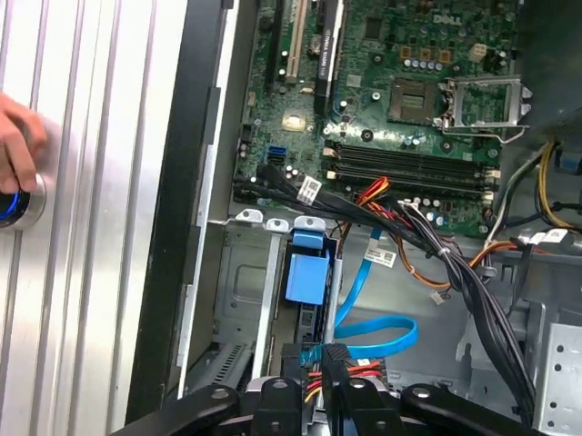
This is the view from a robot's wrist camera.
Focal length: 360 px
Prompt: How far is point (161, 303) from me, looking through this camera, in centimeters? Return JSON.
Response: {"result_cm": 18.8}

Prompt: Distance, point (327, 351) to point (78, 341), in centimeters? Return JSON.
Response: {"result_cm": 32.9}

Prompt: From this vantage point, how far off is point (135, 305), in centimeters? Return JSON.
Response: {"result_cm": 37.0}

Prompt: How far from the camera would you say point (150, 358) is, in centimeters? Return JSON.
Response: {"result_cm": 18.8}

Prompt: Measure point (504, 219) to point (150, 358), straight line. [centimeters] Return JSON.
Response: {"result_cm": 31.4}

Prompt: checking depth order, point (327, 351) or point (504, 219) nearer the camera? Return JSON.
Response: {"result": "point (327, 351)"}

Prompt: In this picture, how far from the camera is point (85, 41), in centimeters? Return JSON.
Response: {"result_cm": 37.7}

